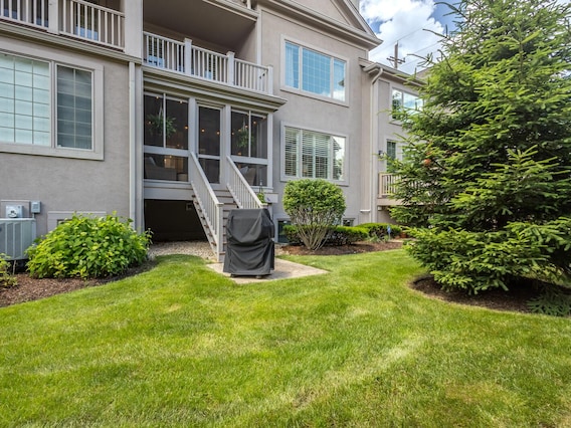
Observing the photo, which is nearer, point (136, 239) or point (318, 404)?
point (318, 404)

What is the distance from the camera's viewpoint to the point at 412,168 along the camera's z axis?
4974 millimetres

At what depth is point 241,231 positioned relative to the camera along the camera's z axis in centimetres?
525

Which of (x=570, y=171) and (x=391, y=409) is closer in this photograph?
(x=391, y=409)

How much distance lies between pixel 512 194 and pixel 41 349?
213 inches

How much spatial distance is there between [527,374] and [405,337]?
3.10 feet

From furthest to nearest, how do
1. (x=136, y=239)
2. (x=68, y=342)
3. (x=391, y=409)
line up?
(x=136, y=239) → (x=68, y=342) → (x=391, y=409)

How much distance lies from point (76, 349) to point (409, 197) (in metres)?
4.96

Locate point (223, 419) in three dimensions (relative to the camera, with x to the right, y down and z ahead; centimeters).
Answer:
(-39, 128, 188)

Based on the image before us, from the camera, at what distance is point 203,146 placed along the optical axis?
29.0 ft

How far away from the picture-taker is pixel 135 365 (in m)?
2.45

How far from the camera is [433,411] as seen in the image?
6.65 ft

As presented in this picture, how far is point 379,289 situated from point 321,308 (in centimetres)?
129

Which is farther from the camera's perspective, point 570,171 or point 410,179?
point 410,179

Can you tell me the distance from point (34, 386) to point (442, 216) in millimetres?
5071

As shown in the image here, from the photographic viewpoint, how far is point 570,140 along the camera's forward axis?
3.85 m

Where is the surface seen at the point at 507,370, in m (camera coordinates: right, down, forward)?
(1.80, 1.27, 2.55)

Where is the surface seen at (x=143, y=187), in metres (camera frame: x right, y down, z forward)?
(-3.48, -0.65, 7.28)

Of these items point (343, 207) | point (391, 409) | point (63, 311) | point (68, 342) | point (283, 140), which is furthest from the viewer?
point (283, 140)

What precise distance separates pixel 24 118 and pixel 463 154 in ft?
25.9

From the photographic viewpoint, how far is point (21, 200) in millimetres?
5712

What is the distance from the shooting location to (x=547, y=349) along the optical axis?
9.62ft

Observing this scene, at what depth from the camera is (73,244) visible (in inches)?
197
